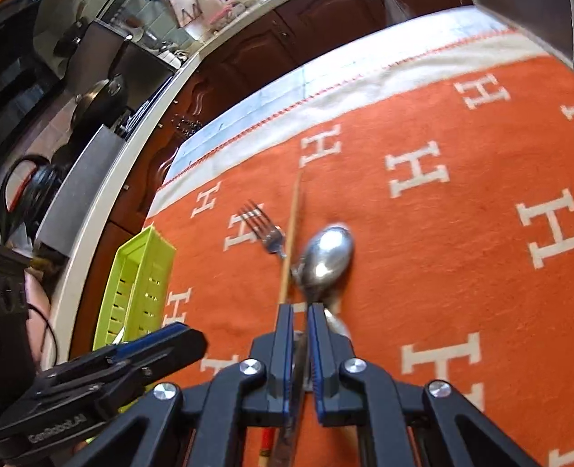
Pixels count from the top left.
Quick one: depth of the spot at (321,342)?
9.3 centimeters
Depth to the spot at (225,383), please.
7.1 centimeters
Give the 3D distance separating the spot at (132,93) and the spot at (384,393).
120.5 centimeters
How far is the spot at (344,14) from me, looking through this camera?
76.8 centimeters
How far apart are the spot at (152,294) and the spot at (321,342) in real space, point to point?
26.6 centimeters
